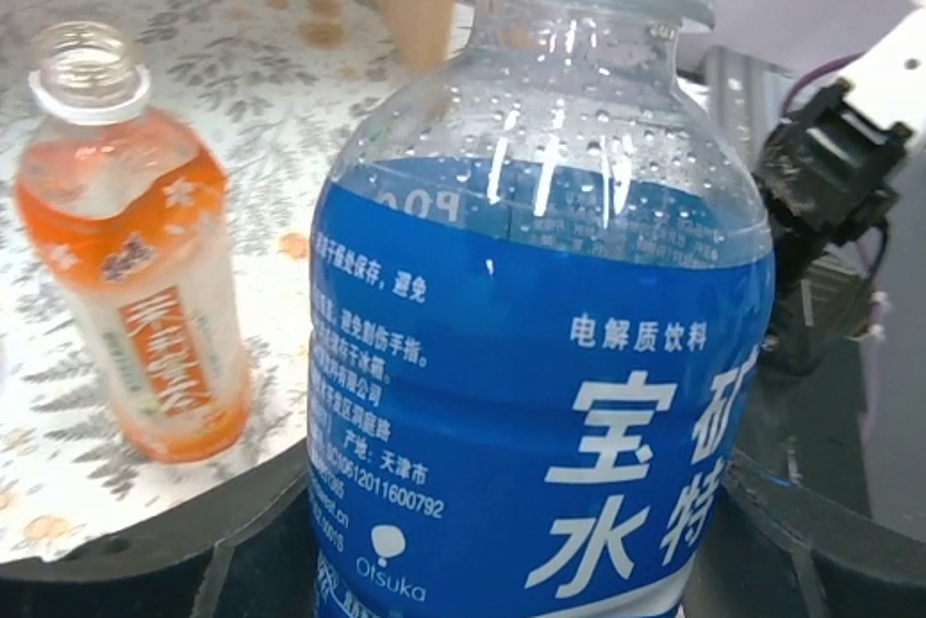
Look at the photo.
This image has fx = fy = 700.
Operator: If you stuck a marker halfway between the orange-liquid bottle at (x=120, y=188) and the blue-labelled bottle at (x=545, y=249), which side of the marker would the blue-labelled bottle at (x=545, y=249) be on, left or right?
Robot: Right.
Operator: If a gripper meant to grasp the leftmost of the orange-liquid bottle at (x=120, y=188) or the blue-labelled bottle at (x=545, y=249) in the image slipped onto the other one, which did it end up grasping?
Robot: The blue-labelled bottle.
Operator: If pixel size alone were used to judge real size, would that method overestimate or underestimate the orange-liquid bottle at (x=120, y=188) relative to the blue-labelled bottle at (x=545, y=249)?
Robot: Underestimate.
